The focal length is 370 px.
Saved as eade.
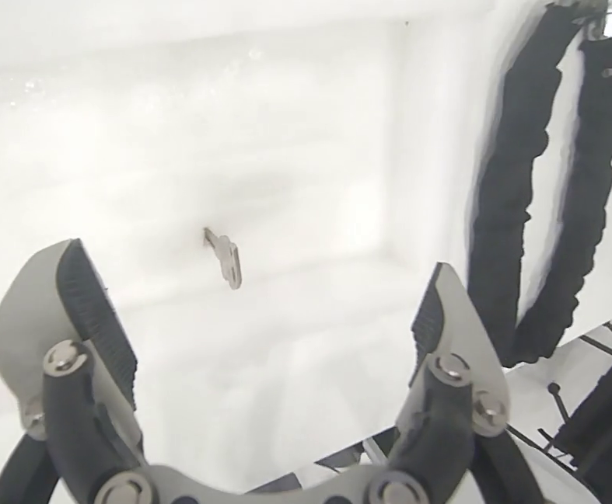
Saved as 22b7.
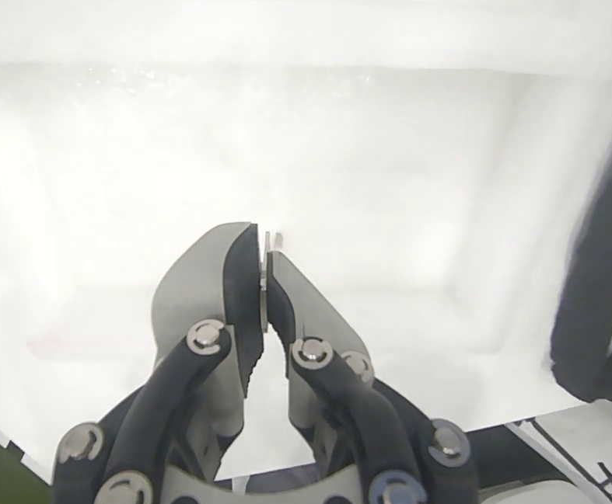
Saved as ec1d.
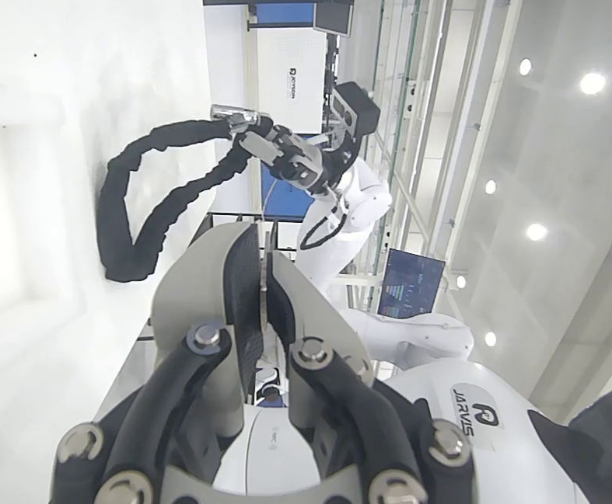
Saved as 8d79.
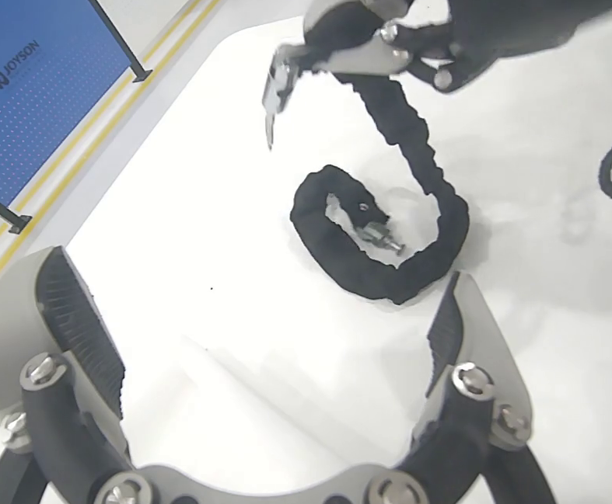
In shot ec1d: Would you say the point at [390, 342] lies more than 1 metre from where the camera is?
No

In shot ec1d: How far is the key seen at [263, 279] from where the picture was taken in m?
0.128 metres

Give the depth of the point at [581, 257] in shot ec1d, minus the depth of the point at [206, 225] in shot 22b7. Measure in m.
4.158 metres

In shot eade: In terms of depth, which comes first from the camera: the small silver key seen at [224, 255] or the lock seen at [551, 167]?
The small silver key

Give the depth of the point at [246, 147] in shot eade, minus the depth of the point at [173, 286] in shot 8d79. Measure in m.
-0.166 metres

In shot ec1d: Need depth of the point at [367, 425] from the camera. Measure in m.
0.074 metres

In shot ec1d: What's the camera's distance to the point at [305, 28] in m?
4.330 metres

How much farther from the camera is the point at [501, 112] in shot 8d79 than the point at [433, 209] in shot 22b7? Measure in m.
0.136 metres

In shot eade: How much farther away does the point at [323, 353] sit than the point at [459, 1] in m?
0.085 metres

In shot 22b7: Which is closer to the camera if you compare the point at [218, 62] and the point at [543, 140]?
The point at [218, 62]

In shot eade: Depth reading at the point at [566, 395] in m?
2.489 metres

